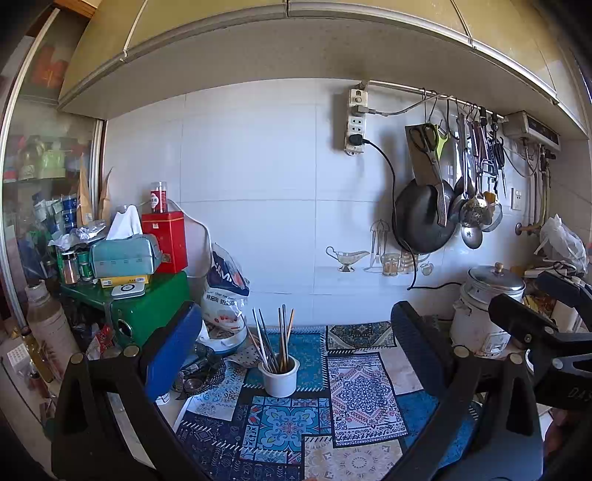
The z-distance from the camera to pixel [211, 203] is 0.678 m.
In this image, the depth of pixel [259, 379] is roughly 0.542 m.
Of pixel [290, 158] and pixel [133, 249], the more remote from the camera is pixel [290, 158].
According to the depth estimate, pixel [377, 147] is 0.578 m from the camera.
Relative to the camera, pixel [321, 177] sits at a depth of 0.642 m.
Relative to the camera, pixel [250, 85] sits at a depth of 0.594 m.
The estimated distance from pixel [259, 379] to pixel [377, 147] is 0.731 m.
